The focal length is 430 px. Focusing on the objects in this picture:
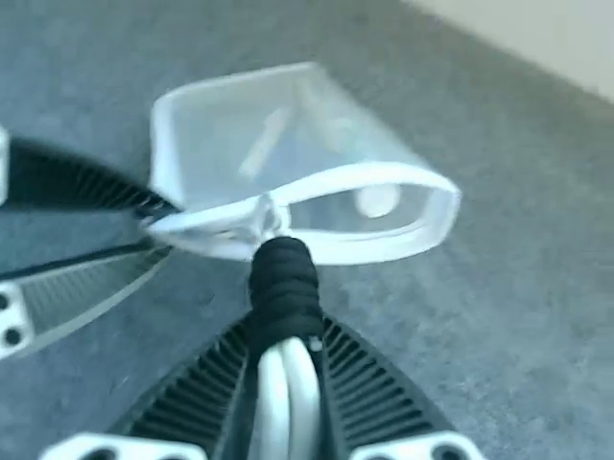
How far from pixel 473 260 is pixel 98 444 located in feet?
0.858

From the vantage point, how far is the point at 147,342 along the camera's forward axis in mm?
230

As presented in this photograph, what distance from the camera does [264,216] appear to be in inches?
5.98

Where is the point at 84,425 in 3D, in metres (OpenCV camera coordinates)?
(-0.111, 0.092, 0.205)

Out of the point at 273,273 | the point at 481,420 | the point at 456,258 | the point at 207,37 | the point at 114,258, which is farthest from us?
the point at 207,37

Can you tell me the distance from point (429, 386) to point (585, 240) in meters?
0.173

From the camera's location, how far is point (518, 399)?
0.795 feet

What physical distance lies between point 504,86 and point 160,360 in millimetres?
371

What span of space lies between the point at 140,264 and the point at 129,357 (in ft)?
0.263

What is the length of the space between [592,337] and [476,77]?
0.252 meters

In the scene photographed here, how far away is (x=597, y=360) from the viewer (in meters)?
0.262

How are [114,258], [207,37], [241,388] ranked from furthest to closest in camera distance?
[207,37] > [114,258] > [241,388]

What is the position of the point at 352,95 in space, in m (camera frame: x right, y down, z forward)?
(0.028, -0.114, 0.364)

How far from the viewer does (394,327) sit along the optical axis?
256mm

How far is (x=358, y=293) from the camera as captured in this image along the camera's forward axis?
0.867 ft

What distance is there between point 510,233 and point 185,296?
0.224 m

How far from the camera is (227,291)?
0.253 meters

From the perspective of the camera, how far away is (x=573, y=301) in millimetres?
284

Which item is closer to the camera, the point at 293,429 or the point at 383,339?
the point at 293,429

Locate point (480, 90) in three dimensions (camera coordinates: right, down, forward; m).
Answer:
(0.147, -0.128, 0.396)

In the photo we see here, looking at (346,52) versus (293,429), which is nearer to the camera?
(293,429)

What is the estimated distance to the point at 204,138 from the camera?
1.009ft

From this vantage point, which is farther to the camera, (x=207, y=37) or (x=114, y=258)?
(x=207, y=37)
